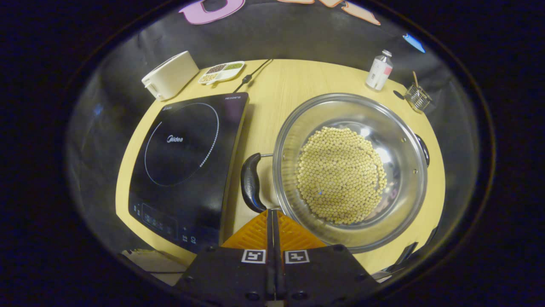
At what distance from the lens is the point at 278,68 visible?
383 mm

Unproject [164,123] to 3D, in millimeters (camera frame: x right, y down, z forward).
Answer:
(-241, -83, 225)

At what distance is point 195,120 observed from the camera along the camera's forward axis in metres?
0.22

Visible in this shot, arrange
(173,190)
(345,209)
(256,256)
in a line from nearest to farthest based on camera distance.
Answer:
(256,256), (173,190), (345,209)

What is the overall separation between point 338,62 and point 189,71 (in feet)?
1.95

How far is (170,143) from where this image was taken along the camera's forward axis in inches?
8.01

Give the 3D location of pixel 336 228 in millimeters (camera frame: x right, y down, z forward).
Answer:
(102, 131, 177)

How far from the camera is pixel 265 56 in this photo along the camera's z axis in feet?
1.35

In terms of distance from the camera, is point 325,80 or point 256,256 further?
point 325,80

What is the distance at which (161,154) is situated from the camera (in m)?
0.20

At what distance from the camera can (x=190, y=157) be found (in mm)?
191

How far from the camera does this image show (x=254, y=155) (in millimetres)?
190

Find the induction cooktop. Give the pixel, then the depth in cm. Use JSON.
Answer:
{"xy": [187, 162], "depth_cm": 18.8}

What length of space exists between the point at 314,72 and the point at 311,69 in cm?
2.3

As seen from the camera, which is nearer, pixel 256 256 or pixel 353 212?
pixel 256 256

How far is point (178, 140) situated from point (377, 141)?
0.39 metres

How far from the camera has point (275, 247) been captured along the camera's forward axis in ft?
0.25

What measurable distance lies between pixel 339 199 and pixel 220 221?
0.19 meters
